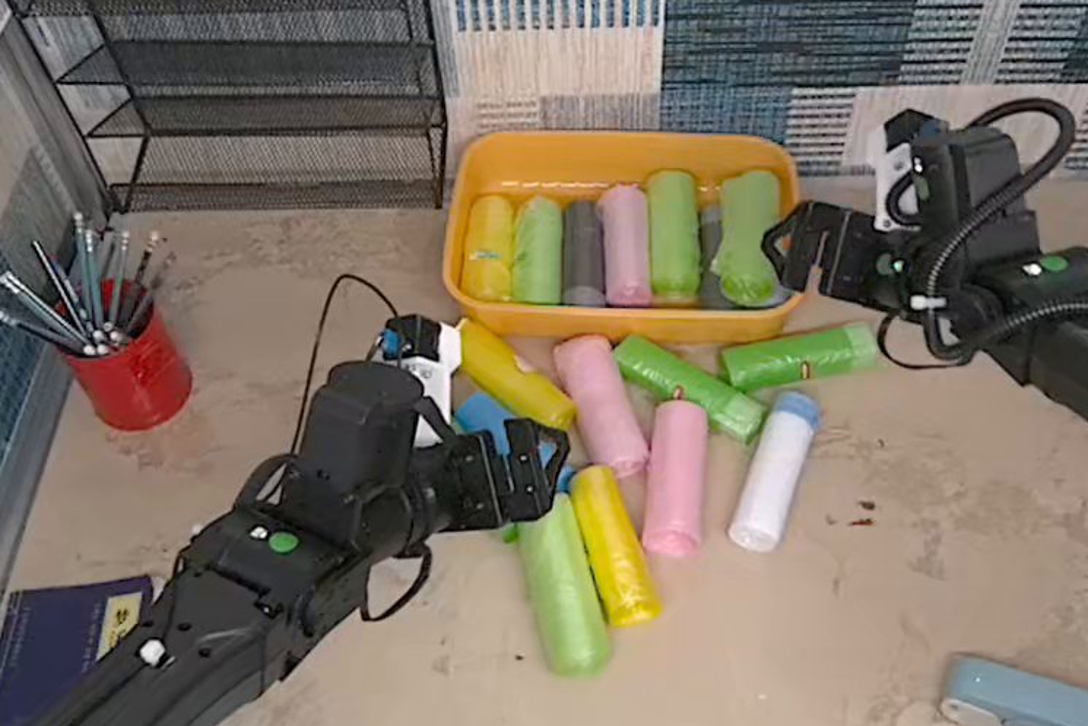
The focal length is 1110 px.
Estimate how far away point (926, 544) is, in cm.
95.7
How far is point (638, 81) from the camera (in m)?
1.168
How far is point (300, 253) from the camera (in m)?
1.178
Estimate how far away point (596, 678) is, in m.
0.873
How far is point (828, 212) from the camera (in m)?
0.807
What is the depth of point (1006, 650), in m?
0.901
